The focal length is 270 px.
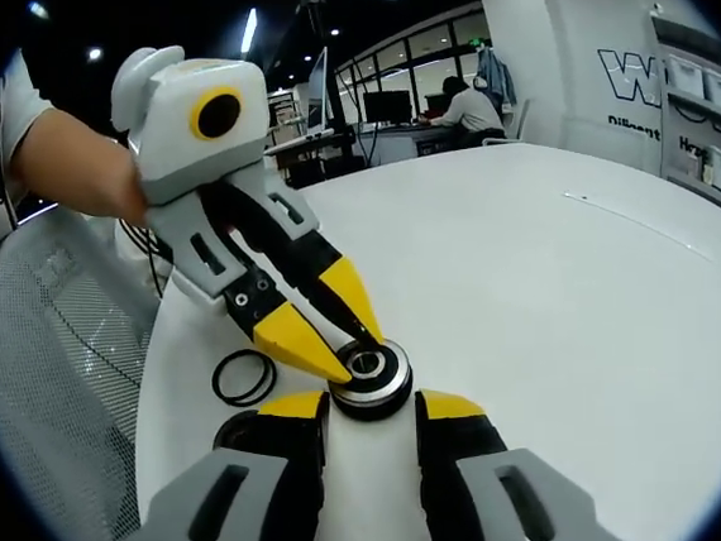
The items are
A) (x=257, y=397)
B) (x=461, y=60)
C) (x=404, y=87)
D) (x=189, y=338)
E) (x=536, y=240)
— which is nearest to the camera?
(x=257, y=397)

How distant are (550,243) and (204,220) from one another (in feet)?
0.94

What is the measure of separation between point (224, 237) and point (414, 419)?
0.13 meters

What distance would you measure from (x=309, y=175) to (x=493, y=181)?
329.8cm

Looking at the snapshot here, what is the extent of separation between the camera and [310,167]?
334.5cm

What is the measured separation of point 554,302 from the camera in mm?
155

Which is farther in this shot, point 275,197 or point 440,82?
point 440,82

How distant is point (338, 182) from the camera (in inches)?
22.90

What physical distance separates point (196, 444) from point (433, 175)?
549 mm

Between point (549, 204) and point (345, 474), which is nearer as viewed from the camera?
point (345, 474)

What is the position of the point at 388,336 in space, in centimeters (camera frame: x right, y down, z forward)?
(1.8, 4.2, 16.5)

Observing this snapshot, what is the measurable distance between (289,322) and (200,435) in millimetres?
98

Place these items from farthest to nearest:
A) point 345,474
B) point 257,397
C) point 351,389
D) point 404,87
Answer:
point 404,87 > point 257,397 > point 351,389 > point 345,474

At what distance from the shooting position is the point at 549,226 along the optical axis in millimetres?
248

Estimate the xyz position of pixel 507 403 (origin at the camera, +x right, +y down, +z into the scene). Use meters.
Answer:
(0.073, 0.067, 0.107)

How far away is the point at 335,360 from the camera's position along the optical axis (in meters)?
0.12

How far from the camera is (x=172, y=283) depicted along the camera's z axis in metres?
0.30

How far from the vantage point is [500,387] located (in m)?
0.12

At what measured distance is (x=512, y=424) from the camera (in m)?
0.10

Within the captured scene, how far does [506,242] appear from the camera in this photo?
0.777 ft

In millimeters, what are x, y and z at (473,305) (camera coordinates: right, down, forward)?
(79, 25, 174)

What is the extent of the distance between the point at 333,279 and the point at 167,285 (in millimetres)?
305
